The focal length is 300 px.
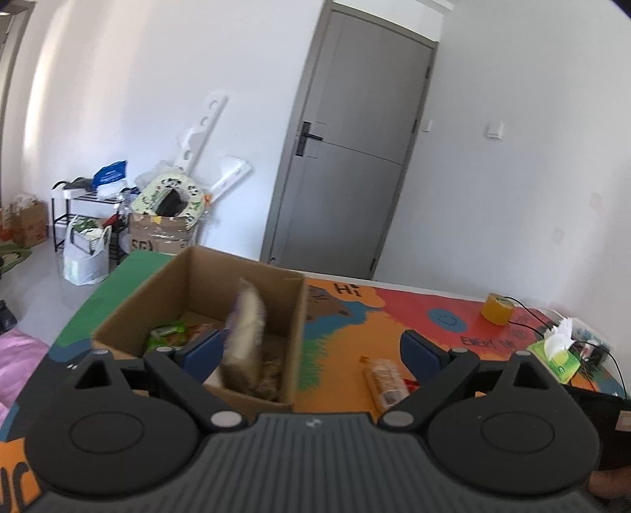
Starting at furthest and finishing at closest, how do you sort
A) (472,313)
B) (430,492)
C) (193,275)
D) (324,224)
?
(324,224) > (472,313) > (193,275) > (430,492)

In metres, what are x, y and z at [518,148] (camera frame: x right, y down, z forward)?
(0.867, -0.483, 0.950)

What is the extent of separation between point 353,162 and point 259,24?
3.764 feet

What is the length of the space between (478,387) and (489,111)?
60.54 inches

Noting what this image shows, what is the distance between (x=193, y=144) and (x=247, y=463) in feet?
6.07

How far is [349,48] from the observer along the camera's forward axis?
1.54 m

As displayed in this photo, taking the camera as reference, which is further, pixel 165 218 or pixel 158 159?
pixel 158 159

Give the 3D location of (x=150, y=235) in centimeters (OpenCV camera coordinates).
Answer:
(-95.4, -16.0, 151.9)

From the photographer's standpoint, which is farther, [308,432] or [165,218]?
[165,218]

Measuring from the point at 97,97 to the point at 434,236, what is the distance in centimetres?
238.7

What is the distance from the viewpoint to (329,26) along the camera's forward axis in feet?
4.77

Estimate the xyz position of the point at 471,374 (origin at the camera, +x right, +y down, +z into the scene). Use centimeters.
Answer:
(4.9, 3.5, 7.8)

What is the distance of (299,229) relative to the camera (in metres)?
2.02

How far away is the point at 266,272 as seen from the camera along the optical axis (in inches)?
13.55

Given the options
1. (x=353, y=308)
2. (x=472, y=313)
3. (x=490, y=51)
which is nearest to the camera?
(x=353, y=308)

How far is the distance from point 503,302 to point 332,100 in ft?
5.29

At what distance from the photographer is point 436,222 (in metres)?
1.53

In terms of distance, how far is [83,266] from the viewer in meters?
1.33

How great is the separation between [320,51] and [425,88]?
776 mm

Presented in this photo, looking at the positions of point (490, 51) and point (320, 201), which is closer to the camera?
point (490, 51)

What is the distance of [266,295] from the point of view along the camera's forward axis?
35.1 cm

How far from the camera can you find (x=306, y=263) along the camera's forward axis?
214.1cm

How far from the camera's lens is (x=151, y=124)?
5.050 ft
